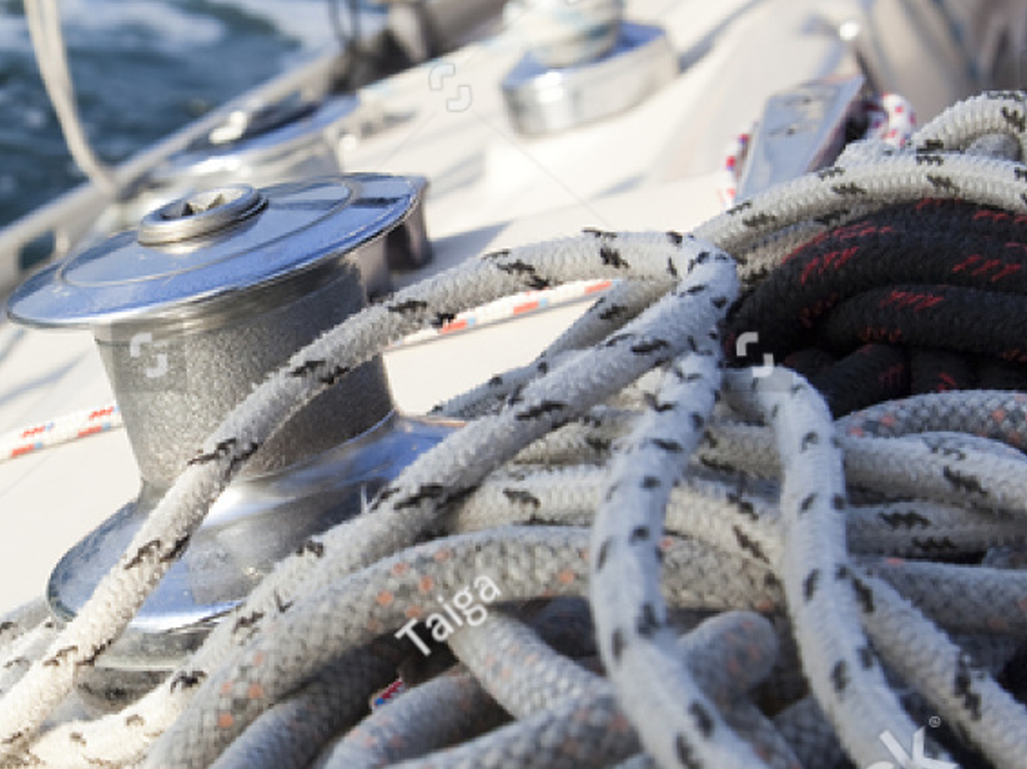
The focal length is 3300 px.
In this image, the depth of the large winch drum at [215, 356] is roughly 109.5 centimeters.
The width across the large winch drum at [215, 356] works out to 15.1 centimeters.
